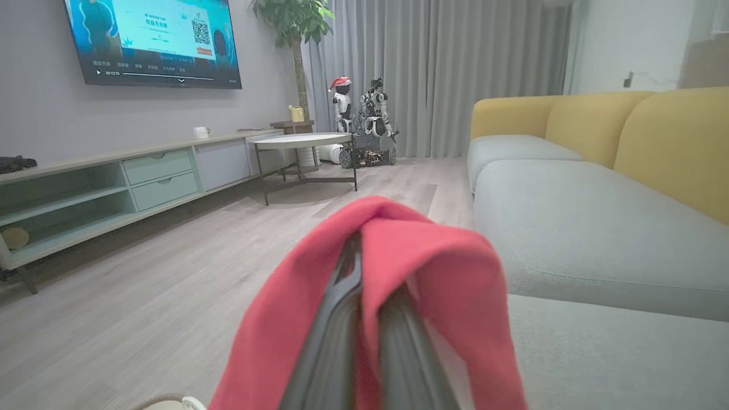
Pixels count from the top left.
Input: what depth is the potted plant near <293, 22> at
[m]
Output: 2.82
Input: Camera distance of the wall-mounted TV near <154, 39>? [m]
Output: 1.74
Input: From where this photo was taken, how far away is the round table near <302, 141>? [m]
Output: 1.90
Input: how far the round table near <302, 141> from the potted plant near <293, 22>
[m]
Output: 1.78
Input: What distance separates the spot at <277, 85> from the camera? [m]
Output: 3.10
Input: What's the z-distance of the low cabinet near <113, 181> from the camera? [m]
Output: 1.48
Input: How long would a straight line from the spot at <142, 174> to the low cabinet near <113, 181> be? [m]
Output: 0.15
